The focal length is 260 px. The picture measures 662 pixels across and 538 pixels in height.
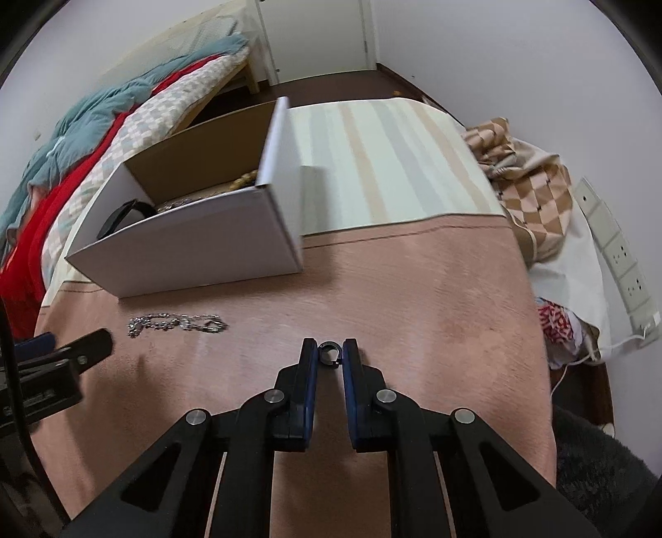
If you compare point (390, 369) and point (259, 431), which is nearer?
point (259, 431)

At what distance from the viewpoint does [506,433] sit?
0.094 meters

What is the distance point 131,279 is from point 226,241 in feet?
0.324

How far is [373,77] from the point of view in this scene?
153.6 centimetres

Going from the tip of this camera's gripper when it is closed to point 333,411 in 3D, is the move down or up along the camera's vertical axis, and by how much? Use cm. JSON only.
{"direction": "down", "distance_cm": 3.0}

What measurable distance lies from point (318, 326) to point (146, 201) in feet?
0.765

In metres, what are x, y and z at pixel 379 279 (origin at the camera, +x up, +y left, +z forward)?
(0.001, -0.030, 0.151)

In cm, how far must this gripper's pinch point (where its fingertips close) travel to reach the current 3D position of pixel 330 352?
0.2

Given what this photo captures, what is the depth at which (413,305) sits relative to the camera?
0.140 metres

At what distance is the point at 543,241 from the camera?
38.5 centimetres

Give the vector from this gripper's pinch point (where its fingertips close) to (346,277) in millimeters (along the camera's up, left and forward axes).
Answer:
(39, -10, 26)

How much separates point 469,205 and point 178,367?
0.239 metres

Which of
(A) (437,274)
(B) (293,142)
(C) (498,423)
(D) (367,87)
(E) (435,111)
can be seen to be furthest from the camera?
(D) (367,87)

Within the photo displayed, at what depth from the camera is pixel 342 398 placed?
0.396 ft

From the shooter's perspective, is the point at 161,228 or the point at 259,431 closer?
the point at 259,431

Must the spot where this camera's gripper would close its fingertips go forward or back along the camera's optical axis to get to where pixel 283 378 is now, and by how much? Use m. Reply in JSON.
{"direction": "back", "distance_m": 0.038}

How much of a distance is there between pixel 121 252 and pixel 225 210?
0.086 meters

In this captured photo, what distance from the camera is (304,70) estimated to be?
163.2 cm

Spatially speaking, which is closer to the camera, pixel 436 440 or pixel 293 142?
pixel 436 440

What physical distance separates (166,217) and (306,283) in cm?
9.1

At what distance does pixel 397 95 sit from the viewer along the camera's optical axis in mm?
1253

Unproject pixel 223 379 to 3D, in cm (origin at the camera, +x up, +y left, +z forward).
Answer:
(-5.7, 6.2, 13.2)

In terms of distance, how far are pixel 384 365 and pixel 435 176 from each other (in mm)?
160

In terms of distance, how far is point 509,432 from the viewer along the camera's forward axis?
0.094m

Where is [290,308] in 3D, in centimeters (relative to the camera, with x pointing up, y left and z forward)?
(-1.6, 2.3, 15.0)

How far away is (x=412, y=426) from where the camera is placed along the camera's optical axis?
0.063 meters

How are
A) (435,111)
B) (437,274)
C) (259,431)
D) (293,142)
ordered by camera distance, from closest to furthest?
(259,431)
(437,274)
(293,142)
(435,111)
